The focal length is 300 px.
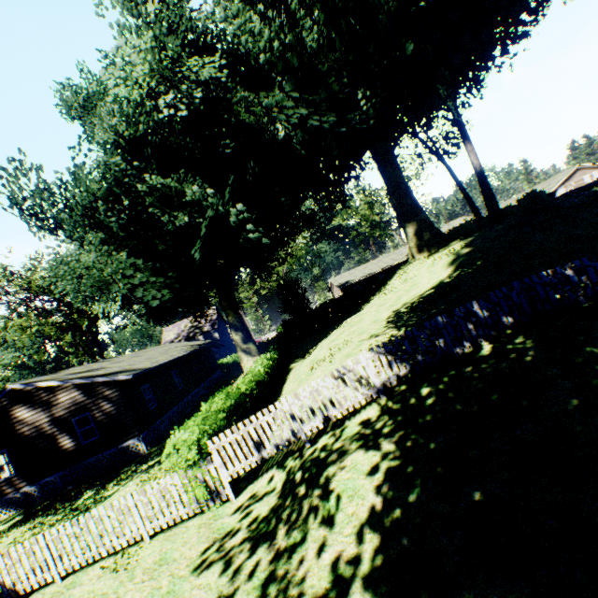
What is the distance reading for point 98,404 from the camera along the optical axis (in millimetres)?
17297

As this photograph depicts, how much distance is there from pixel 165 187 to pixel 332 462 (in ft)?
51.0

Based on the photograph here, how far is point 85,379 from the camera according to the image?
659 inches

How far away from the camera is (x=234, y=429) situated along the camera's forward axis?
27.2 feet

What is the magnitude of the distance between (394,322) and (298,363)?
35.8ft

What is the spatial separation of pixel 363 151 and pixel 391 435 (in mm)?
24463

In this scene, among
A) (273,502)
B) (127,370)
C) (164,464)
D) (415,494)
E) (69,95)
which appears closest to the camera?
(415,494)

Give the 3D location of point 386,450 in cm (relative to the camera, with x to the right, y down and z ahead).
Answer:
(195, 339, 668)

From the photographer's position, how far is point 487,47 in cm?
1427

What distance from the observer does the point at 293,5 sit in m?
13.0

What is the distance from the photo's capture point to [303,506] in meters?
6.55

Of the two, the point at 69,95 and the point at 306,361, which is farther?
the point at 69,95

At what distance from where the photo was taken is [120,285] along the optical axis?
21.5 metres

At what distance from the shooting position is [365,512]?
217 inches

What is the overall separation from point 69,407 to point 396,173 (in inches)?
1044

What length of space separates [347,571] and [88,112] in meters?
26.4

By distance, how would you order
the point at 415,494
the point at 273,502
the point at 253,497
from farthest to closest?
1. the point at 253,497
2. the point at 273,502
3. the point at 415,494

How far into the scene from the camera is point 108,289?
2089cm

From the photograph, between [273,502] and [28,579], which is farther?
[28,579]

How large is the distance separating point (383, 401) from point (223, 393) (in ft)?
24.2

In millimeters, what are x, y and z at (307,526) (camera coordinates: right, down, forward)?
(179, 4589, 6031)

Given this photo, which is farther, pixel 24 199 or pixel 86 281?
pixel 86 281

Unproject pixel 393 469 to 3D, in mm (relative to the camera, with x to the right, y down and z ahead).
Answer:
(1917, 3446, 6043)
